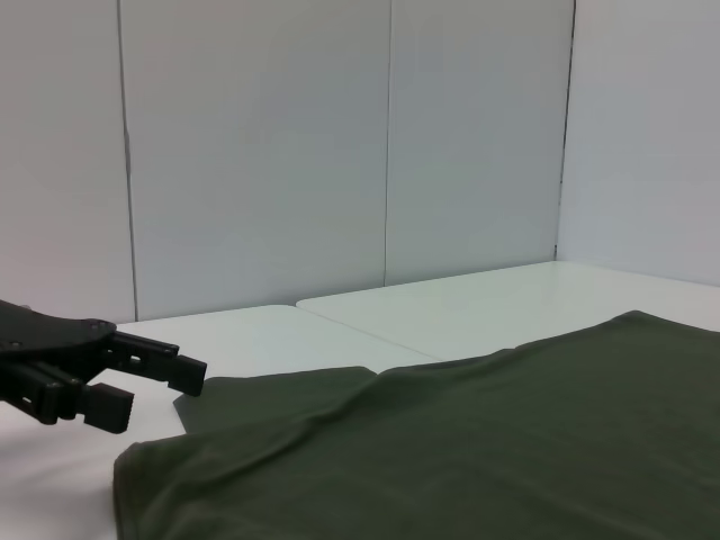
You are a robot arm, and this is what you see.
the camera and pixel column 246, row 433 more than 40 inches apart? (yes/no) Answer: no
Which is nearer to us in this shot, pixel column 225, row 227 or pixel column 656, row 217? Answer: pixel column 225, row 227
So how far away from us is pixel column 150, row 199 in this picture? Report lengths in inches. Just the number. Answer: 33.7
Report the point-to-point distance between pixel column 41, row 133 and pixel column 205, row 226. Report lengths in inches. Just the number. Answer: 8.8
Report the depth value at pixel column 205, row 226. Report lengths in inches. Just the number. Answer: 35.6
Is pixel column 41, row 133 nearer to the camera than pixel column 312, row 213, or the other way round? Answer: pixel column 41, row 133
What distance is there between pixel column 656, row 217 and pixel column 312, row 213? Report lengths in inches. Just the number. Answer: 23.5
